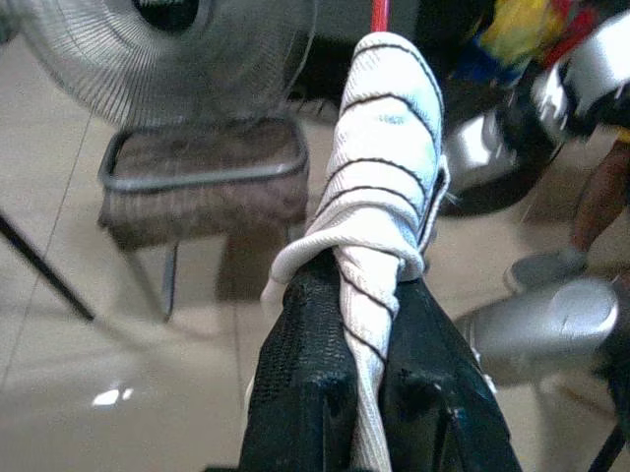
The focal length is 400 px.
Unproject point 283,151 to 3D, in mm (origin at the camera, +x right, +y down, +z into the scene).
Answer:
(-78, -201, 889)

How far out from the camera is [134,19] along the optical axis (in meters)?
0.62

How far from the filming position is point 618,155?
2.967 ft

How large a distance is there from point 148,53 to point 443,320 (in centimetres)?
75.4

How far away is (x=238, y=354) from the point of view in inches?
39.77

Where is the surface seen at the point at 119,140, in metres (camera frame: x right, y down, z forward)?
(-0.440, -0.226, 0.872)

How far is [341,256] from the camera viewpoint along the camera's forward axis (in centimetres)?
6.8

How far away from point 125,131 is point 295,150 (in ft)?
1.27

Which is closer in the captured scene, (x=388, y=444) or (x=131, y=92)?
(x=388, y=444)

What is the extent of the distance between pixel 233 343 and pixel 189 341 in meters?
0.12

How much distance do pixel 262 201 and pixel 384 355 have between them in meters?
0.76

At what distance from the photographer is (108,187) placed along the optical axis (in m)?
0.78

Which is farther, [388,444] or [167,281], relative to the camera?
[167,281]

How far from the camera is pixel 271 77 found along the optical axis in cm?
78.3

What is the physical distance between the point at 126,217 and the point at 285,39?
451 mm

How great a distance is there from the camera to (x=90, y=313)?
1.04 m

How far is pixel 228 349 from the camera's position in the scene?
3.334 ft

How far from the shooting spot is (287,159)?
87.2 centimetres

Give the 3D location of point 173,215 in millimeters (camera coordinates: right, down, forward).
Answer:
(-285, -50, 780)

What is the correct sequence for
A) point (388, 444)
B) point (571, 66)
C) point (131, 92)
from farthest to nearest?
point (131, 92), point (571, 66), point (388, 444)

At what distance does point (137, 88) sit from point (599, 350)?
78.7 cm

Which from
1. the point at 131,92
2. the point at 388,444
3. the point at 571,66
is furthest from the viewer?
the point at 131,92

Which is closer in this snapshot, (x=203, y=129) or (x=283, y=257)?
(x=283, y=257)
